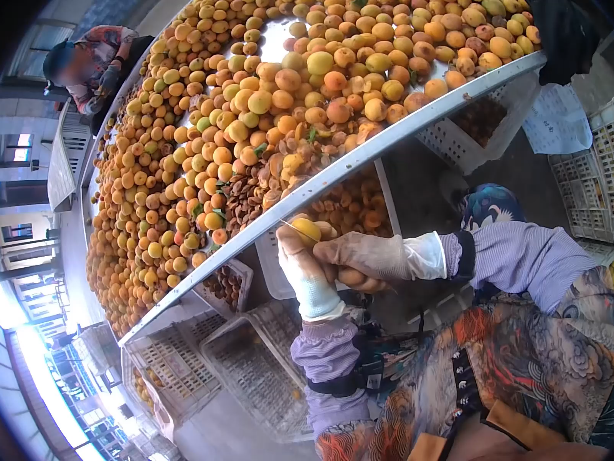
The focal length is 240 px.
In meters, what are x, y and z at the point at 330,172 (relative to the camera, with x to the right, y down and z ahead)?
(0.034, -0.086, 0.341)

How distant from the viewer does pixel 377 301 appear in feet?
2.459

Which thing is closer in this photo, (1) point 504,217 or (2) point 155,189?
(1) point 504,217

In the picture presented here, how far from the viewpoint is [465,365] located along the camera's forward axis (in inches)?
8.55

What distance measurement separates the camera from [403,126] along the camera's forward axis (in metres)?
0.291

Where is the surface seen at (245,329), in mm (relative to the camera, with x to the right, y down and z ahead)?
(-290, 455, 999)

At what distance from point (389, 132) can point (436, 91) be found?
0.388 ft

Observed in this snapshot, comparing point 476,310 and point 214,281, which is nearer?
point 476,310

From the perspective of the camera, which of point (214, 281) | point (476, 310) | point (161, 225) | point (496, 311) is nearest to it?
point (496, 311)

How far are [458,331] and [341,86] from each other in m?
0.443

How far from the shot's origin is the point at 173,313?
1197 millimetres

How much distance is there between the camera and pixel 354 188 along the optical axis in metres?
0.715

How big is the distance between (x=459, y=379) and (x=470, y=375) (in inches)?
0.62

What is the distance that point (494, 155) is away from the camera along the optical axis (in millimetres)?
375

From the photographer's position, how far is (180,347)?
0.755 metres

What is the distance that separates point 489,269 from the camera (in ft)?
0.712

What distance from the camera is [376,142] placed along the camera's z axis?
31.1 cm

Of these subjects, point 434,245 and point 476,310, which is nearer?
point 434,245

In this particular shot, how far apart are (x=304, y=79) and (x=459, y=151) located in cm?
44.6

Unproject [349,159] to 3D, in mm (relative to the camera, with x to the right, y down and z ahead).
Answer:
(60, -103, 327)

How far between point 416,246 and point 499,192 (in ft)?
0.545

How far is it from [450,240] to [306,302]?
196 mm

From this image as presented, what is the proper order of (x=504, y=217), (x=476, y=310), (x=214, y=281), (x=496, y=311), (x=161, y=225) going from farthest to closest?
(x=214, y=281) → (x=161, y=225) → (x=476, y=310) → (x=496, y=311) → (x=504, y=217)
